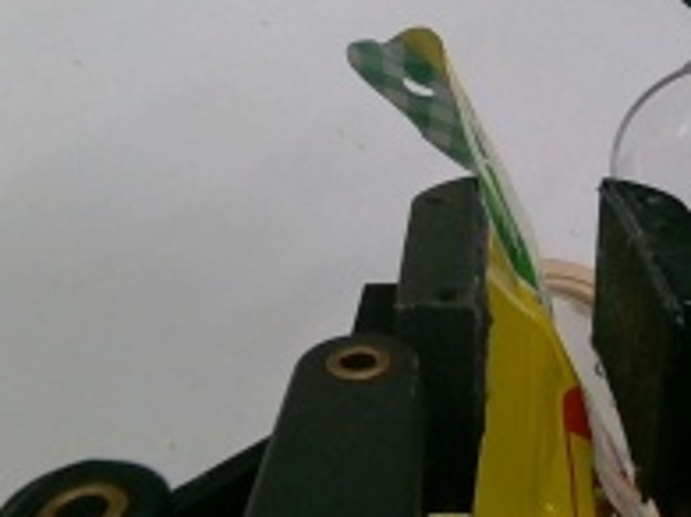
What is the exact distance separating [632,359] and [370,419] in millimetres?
36

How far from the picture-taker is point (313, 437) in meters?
0.065

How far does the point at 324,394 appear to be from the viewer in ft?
0.230

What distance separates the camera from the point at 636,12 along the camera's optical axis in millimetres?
425

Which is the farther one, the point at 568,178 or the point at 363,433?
the point at 568,178

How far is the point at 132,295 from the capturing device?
1.003 ft

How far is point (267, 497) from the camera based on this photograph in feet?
0.192

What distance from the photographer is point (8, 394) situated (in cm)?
28.4

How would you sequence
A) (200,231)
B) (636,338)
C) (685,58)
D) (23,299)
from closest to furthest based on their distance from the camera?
(636,338) → (23,299) → (200,231) → (685,58)

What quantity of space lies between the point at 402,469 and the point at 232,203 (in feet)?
0.907

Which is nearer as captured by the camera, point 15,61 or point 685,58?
point 15,61

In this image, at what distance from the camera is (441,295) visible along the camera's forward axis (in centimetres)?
8.0

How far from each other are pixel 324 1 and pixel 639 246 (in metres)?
0.327

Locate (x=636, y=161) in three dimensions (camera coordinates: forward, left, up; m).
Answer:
(0.209, -0.083, 0.028)

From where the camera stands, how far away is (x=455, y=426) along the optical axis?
8.1 centimetres

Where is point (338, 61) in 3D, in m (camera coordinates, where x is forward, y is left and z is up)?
(0.369, 0.002, 0.094)

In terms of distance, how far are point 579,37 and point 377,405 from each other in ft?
1.271
